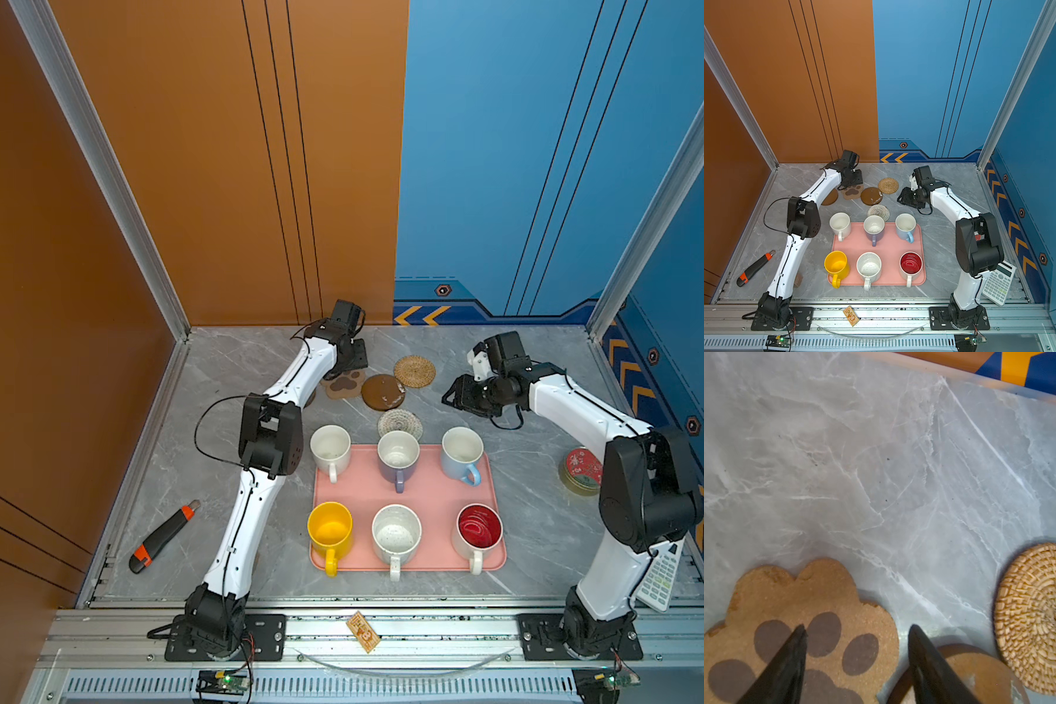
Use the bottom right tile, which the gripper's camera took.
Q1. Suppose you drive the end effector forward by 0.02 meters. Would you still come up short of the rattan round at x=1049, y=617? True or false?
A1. true

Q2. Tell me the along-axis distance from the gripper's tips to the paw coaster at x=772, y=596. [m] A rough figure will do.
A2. 0.02 meters

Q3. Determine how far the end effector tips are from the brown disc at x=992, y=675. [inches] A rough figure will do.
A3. 4 inches

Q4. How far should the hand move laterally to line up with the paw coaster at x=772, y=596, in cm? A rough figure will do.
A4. left 5 centimeters

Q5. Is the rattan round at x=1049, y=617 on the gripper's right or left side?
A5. right

